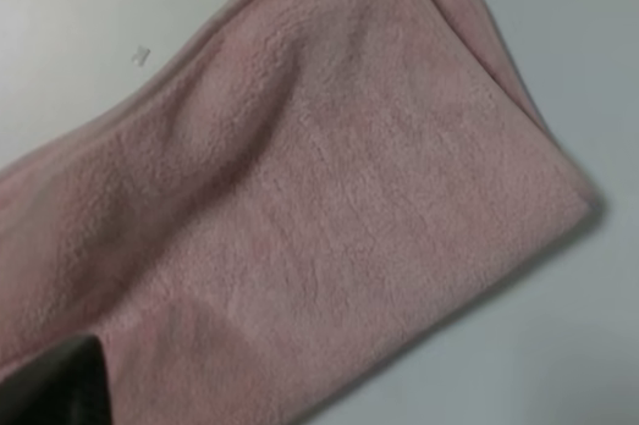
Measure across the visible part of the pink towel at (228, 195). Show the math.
Real size ~ 16.6 cm
Edges: (150, 82), (354, 377)
Size in pixels = sqrt((354 - 150)**2 + (377 - 82)**2) = 359 px
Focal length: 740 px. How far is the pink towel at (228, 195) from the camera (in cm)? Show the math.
Depth = focal length * real size / size in pixels = 740 * 16.6 / 359 = 34.2 cm
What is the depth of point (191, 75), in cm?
30.9
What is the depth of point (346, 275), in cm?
35.4
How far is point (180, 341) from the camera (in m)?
0.342
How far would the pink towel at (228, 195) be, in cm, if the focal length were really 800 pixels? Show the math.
Depth = focal length * real size / size in pixels = 800 * 16.6 / 359 = 37.0 cm
